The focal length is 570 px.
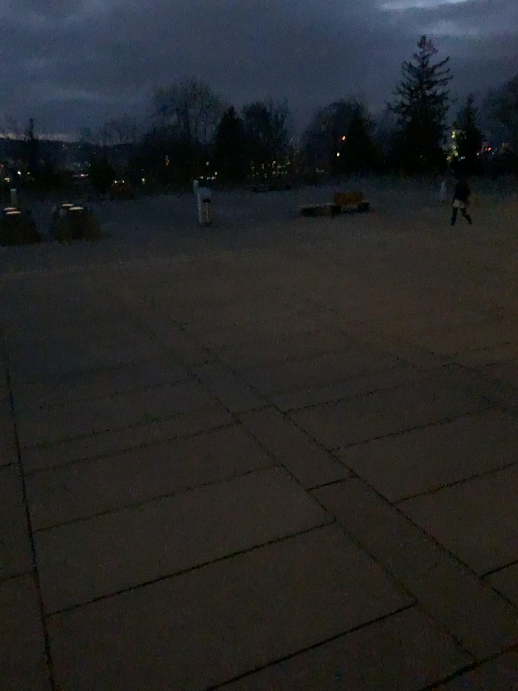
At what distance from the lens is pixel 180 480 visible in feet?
12.8

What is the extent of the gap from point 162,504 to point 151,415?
136cm

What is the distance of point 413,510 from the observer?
3.50 metres

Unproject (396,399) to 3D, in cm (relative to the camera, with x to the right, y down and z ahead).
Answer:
(119, 53, 494)

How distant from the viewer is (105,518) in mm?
3502

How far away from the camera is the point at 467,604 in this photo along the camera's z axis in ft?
9.09

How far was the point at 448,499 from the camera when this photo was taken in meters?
3.59

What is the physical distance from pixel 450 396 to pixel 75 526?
318cm

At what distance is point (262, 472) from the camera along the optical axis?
3988 millimetres

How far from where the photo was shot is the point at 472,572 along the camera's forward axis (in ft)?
9.76

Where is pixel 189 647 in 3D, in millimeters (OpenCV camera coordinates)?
(-312, 1400, 2598)

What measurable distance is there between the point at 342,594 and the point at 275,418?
2022 mm

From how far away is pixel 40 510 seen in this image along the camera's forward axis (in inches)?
142

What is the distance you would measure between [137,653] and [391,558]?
54.3 inches

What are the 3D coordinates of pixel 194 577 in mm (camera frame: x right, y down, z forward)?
(-332, 1252, 3004)

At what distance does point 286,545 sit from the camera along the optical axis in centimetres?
323

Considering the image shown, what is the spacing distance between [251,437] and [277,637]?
195 cm
